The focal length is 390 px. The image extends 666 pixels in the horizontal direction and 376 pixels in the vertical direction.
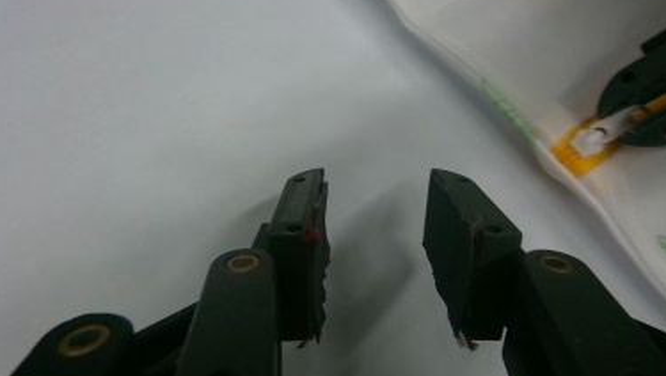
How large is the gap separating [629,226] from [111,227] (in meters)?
0.168

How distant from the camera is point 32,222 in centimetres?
12.2

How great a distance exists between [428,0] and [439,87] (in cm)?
3.9

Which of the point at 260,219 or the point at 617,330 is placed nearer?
the point at 617,330

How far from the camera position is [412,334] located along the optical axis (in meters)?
0.113

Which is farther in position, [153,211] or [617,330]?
[153,211]

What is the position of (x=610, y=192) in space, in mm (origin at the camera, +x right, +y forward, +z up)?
(94, 128, -2)

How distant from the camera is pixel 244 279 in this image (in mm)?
65

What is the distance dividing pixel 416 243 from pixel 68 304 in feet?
0.348

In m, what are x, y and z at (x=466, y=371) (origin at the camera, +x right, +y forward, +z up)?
(0.036, 0.103, -0.050)

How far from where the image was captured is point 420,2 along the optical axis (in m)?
0.150

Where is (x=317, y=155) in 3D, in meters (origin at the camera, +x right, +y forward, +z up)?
(-0.005, 0.131, 0.011)

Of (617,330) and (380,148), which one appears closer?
(617,330)

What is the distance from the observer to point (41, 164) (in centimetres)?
12.8

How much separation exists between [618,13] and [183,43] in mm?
171

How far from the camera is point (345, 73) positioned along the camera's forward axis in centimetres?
14.1

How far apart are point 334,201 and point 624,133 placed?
9.4cm

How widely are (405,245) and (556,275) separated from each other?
6.0cm

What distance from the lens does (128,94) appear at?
137 millimetres

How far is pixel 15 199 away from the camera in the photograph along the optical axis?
0.408ft

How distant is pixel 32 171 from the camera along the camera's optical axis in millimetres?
128
